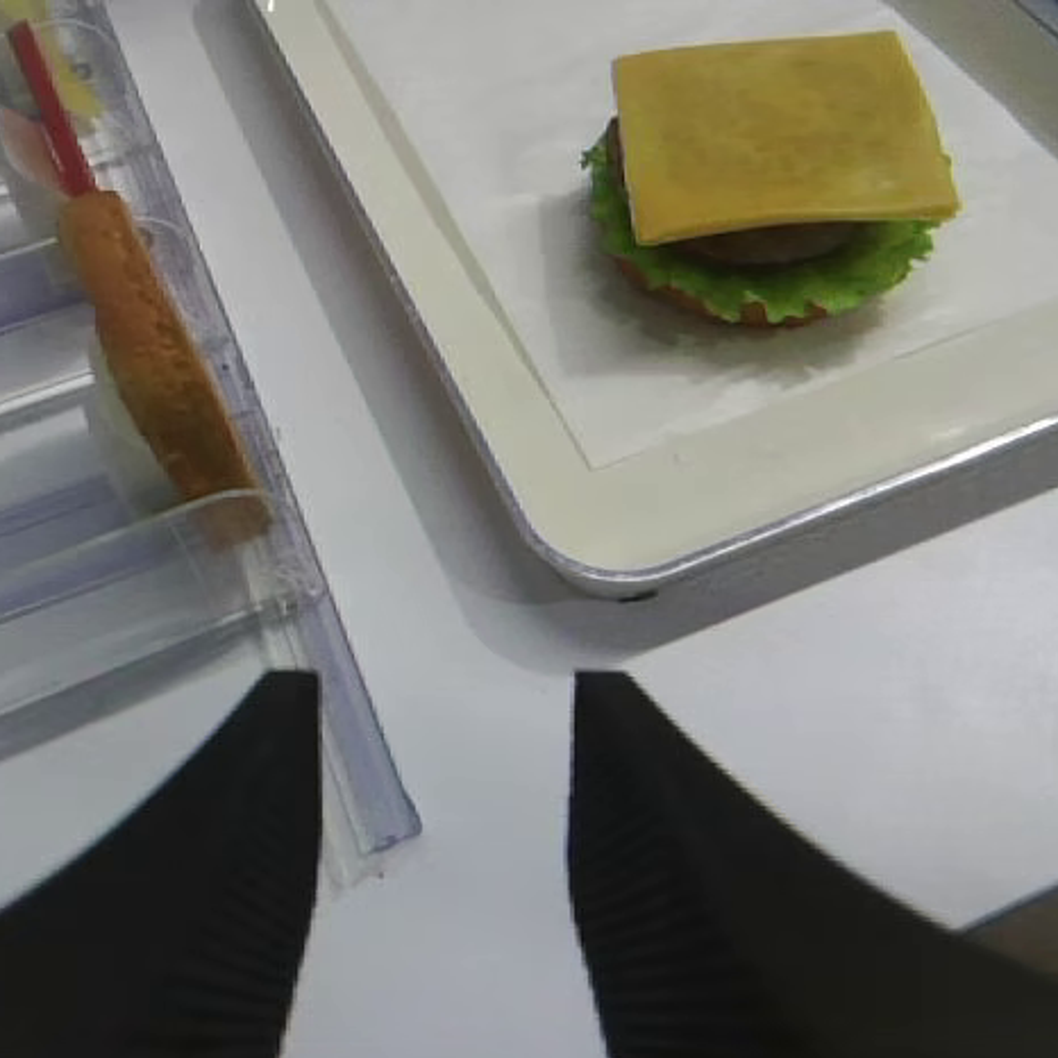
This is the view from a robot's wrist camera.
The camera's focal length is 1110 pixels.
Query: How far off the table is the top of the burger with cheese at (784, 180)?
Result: 51 mm
